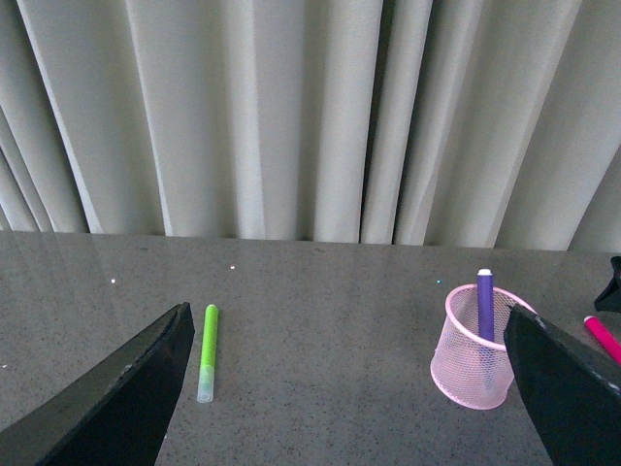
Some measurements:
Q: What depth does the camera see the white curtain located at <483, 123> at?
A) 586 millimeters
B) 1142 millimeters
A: A) 586 millimeters
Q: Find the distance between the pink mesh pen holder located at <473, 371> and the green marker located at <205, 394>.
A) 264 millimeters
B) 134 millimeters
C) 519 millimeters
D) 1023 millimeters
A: A) 264 millimeters
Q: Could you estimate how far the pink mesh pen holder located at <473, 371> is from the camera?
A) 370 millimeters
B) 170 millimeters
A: A) 370 millimeters
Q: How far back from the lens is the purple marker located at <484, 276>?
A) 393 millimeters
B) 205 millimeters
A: A) 393 millimeters
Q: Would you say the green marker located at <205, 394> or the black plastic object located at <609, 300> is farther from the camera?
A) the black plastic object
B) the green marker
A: A) the black plastic object
